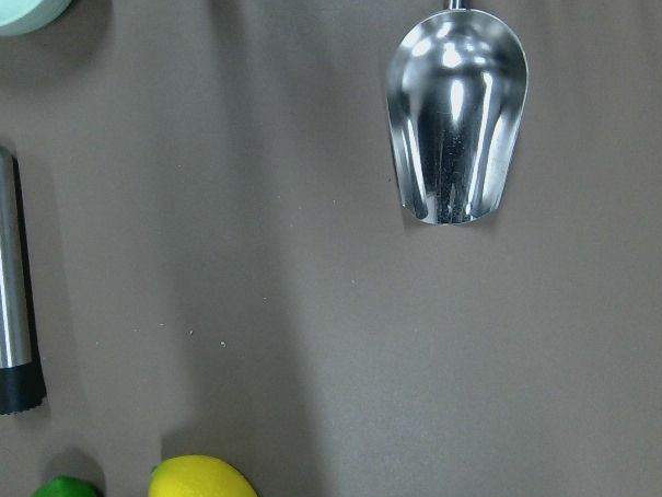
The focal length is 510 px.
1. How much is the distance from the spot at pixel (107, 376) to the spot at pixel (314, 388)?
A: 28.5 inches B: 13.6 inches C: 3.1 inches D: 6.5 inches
D
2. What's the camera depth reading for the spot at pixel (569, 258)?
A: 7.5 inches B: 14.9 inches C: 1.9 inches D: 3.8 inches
B
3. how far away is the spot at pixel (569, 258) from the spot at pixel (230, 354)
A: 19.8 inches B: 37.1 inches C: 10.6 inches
C
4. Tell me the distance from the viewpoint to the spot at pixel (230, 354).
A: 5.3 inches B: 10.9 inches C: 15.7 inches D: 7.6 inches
C
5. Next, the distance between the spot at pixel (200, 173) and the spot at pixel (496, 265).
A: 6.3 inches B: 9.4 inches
B
